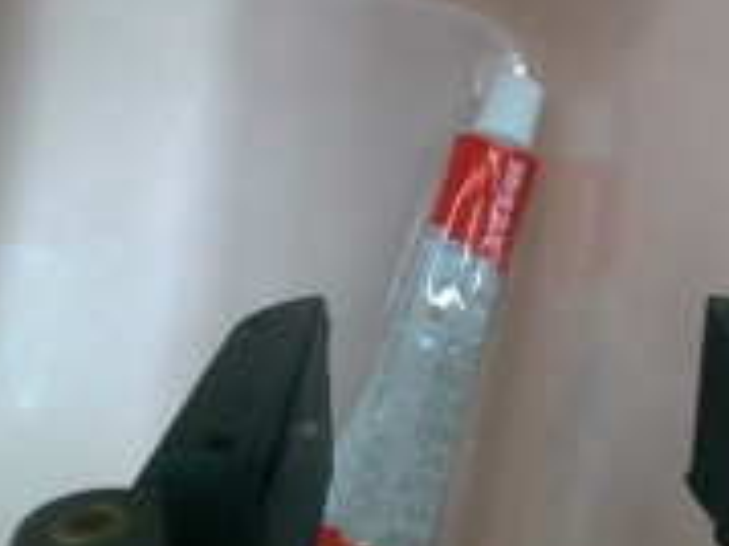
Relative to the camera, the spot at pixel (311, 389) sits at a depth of 0.093 m.
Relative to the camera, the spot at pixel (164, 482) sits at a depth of 0.073 m.
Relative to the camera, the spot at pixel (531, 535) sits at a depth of 0.201 m.
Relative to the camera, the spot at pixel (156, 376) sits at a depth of 0.211 m.
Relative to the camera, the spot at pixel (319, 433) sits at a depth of 0.093 m.
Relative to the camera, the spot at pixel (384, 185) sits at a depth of 0.225 m.
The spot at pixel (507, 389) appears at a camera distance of 0.217 m.
